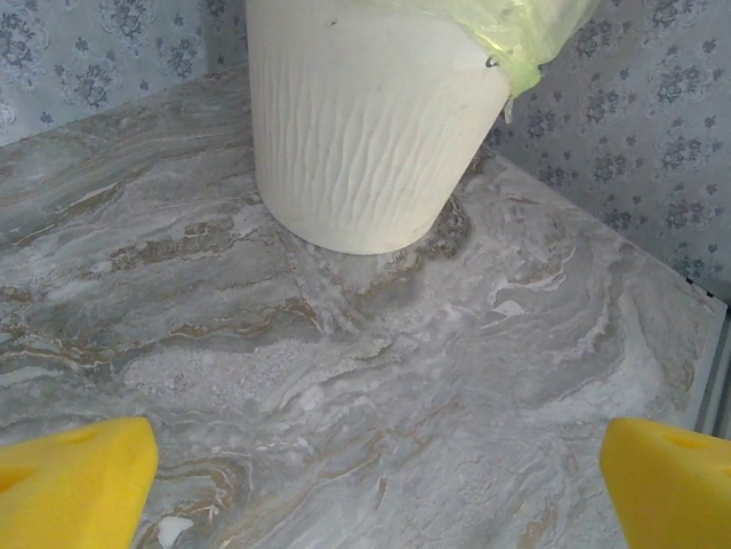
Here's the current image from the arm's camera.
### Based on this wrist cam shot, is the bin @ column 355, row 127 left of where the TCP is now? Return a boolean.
true

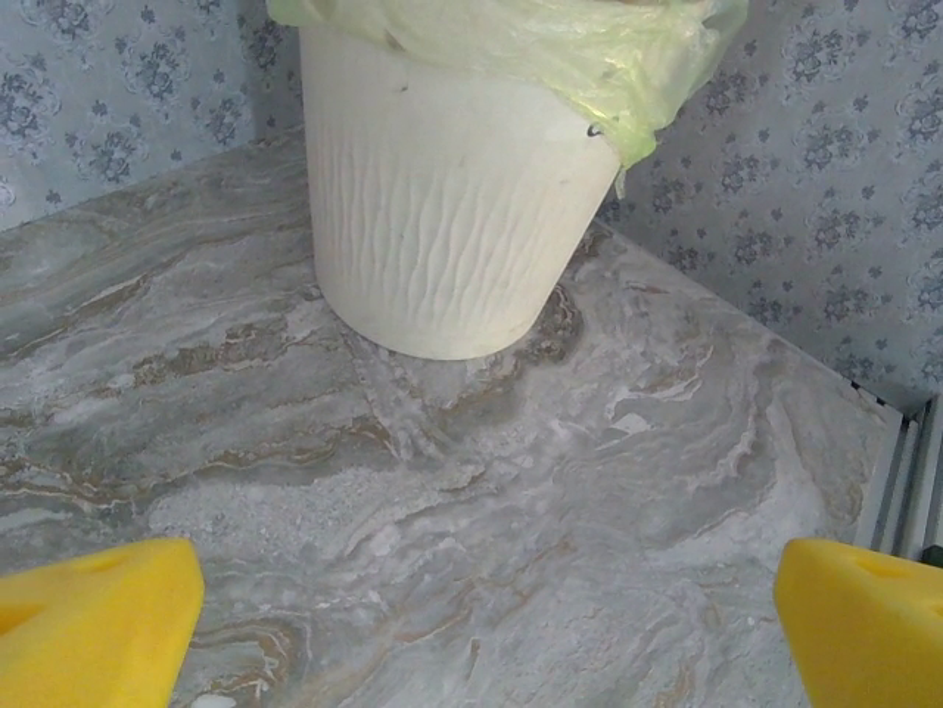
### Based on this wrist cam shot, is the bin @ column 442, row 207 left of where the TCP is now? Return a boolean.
true

